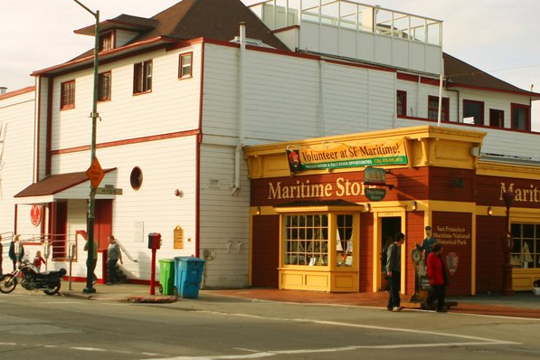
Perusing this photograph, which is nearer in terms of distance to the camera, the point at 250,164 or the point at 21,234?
the point at 250,164

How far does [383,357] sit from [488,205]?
15.4 meters

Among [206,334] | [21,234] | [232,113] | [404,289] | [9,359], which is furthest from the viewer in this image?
[21,234]

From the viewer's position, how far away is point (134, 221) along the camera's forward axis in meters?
32.8

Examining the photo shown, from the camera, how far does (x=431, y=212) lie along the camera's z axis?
83.4 feet

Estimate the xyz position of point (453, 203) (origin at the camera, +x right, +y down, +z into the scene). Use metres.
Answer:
(5.38, 0.68, 26.06)

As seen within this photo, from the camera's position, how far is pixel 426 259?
23.2 m

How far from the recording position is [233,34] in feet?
121

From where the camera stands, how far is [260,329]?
1690 centimetres

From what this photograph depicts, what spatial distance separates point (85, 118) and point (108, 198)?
4029 mm

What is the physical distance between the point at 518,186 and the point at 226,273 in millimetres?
10083

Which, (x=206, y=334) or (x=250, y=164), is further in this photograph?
(x=250, y=164)

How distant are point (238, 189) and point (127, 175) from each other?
16.3 ft

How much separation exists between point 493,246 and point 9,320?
15.5 m

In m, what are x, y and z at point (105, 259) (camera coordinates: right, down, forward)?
(-6.02, 2.89, 32.88)

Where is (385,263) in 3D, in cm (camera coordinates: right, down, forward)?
(338, 244, 2602)

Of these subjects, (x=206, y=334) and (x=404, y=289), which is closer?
(x=206, y=334)

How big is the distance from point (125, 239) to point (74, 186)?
306cm

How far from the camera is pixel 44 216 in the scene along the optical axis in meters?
37.0

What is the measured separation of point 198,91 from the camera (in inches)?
1185

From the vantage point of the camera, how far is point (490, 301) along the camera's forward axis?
24.5 meters

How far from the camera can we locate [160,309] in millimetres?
22203

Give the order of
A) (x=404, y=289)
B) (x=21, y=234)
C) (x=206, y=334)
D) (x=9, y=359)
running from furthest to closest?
1. (x=21, y=234)
2. (x=404, y=289)
3. (x=206, y=334)
4. (x=9, y=359)
